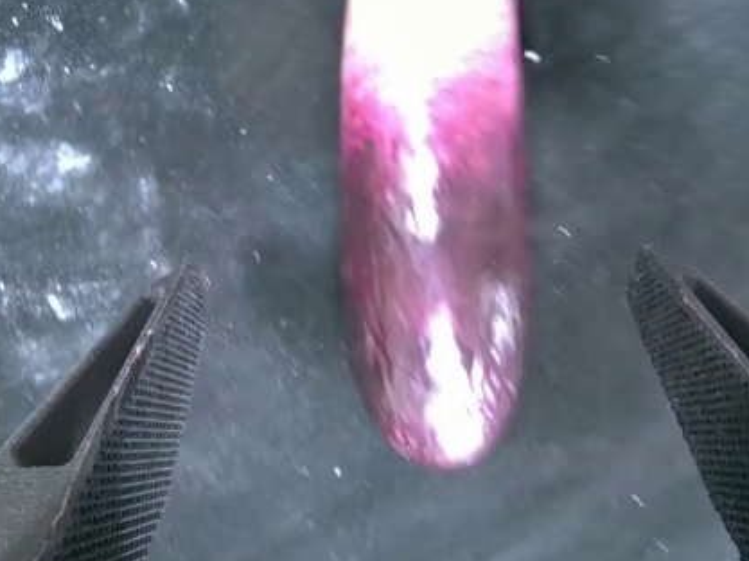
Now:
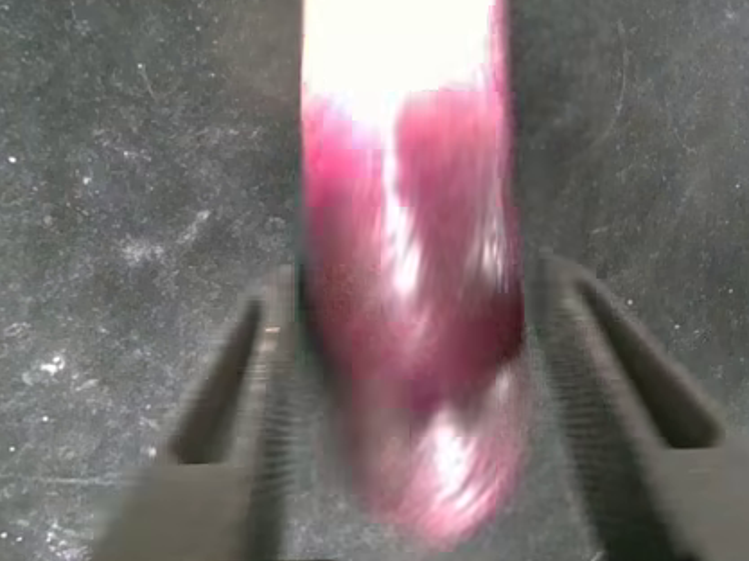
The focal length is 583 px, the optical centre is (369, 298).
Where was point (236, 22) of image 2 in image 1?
out of view
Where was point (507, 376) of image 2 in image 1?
moved
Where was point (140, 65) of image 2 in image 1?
out of view
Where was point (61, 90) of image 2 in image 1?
out of view
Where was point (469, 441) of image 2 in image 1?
moved
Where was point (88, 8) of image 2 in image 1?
out of view
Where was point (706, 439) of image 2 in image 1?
on the gripper
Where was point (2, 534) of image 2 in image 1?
out of view
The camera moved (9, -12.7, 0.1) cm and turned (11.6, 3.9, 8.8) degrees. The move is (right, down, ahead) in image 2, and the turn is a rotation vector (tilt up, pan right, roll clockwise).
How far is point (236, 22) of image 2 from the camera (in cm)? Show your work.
Same point in image 1: out of view, so can't triangulate
Depth ≈ 12.4 cm
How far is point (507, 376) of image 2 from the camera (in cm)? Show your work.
Same point in image 1: it moved, so can't triangulate
Depth ≈ 10.4 cm
